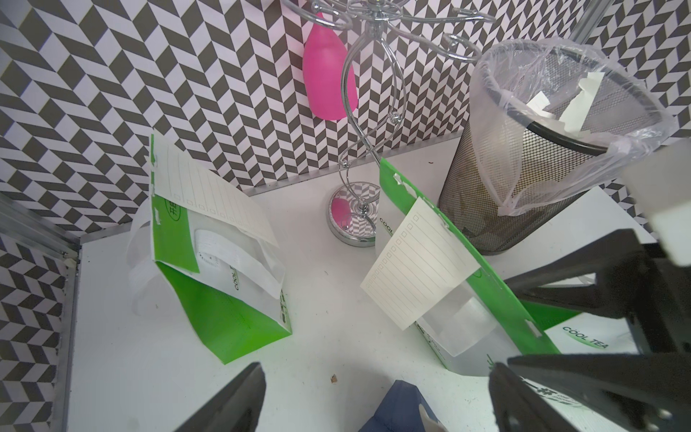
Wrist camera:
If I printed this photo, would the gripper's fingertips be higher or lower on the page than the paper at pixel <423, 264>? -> The gripper's fingertips are lower in the photo.
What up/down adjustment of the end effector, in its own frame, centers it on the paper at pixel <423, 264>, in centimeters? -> It's 3.8 centimeters down in the gripper's frame.
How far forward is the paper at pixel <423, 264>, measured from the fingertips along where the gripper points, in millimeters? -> 125 millimeters from the fingertips.
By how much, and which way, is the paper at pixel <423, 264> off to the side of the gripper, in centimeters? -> I'd say 5.3 centimeters to the right.
